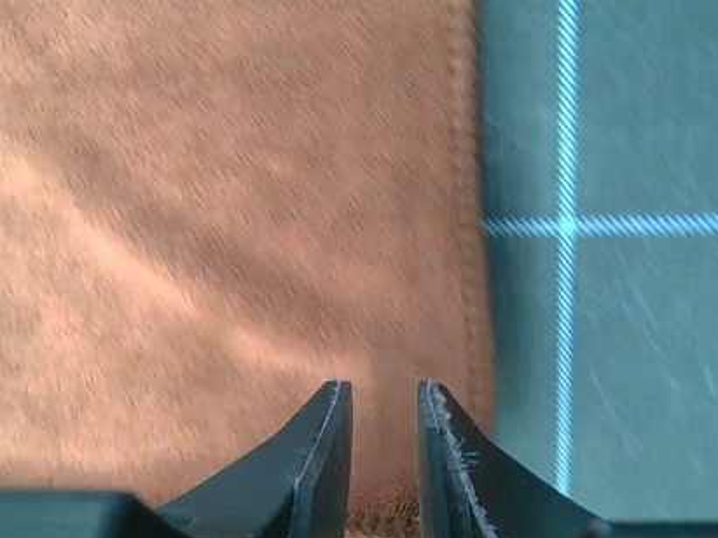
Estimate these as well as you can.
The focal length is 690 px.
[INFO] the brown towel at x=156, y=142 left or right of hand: left
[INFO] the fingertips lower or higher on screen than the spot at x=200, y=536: higher
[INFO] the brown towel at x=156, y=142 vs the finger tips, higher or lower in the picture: higher
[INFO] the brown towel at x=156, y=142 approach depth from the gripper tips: 2.7 inches
